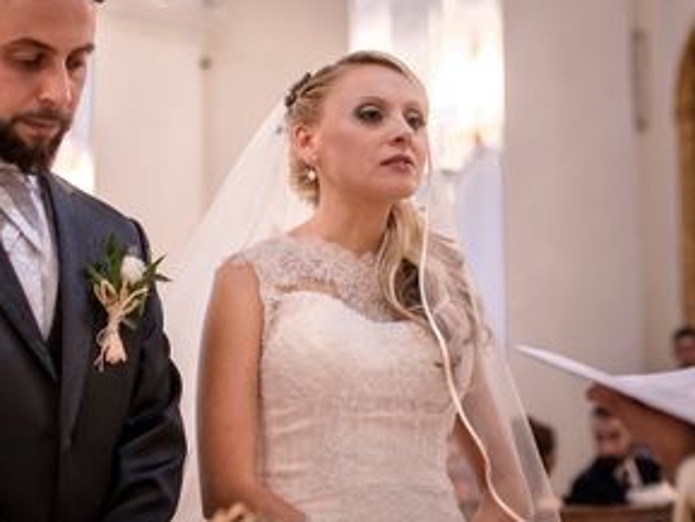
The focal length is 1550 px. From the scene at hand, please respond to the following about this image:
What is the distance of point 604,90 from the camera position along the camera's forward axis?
7777mm

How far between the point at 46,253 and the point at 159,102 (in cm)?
829

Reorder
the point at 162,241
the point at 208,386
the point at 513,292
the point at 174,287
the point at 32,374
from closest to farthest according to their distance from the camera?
the point at 32,374 → the point at 208,386 → the point at 174,287 → the point at 513,292 → the point at 162,241

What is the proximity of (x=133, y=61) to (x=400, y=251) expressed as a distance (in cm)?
752

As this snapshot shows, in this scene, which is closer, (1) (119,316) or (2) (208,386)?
(1) (119,316)

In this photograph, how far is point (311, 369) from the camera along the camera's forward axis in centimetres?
322

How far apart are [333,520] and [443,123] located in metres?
4.52

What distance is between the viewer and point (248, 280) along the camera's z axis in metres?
3.24

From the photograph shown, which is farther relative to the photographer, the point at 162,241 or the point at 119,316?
the point at 162,241

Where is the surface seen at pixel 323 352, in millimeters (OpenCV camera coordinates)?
(-49, 189, 3216)

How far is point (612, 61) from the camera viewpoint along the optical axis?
7.81 metres

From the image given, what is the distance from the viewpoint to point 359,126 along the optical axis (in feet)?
11.0

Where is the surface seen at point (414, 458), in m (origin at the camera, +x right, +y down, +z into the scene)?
(0.14, 0.42, 3.29)

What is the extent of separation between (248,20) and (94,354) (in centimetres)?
936

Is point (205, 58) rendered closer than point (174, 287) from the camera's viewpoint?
No

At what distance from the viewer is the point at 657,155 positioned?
32.1 ft

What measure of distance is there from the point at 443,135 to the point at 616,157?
934 mm

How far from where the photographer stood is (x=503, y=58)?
728 cm

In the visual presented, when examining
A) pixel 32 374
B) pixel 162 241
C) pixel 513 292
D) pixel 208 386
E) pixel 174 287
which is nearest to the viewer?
pixel 32 374

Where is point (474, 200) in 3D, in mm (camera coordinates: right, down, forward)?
(609, -288, 7374)

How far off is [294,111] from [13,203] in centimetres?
109

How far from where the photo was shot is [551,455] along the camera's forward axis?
271 inches

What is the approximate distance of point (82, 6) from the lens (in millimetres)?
2531
